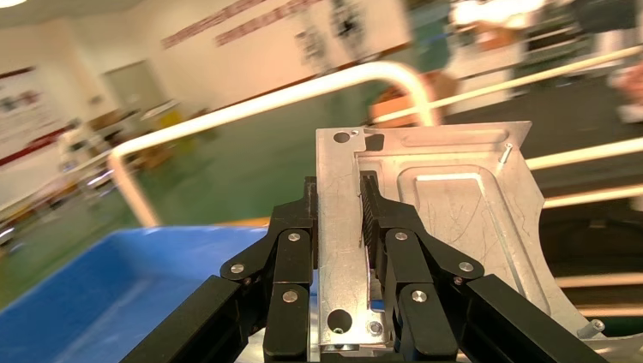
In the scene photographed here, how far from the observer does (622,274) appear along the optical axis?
40.77 inches

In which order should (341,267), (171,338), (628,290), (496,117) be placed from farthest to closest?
(496,117) → (628,290) → (341,267) → (171,338)

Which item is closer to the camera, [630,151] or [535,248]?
[535,248]

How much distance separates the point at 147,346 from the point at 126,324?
47.2 centimetres

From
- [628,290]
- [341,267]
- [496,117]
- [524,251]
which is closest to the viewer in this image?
[341,267]

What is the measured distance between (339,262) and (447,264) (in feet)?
0.14

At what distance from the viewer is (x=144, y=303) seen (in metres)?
0.50

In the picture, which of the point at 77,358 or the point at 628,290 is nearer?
the point at 77,358

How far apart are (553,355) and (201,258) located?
484 millimetres

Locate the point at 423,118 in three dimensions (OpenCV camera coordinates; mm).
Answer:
(138, -85, 505)

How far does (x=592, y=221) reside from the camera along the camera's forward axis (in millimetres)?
1242

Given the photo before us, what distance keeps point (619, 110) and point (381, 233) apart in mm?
1287

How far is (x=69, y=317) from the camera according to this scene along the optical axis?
0.47 m

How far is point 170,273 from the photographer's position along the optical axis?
21.14 inches

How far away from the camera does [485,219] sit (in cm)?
18.2

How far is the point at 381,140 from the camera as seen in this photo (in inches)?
7.97

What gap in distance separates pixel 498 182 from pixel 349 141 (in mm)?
81

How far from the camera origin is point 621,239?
1.14 m

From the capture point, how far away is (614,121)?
1.03 m

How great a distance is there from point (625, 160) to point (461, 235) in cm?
90.8

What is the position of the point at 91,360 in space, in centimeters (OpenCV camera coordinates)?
(-27.1, 21.1, 42.9)

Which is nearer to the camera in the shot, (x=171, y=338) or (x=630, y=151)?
(x=171, y=338)

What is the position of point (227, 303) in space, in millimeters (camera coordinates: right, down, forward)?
(-24, 32, 95)
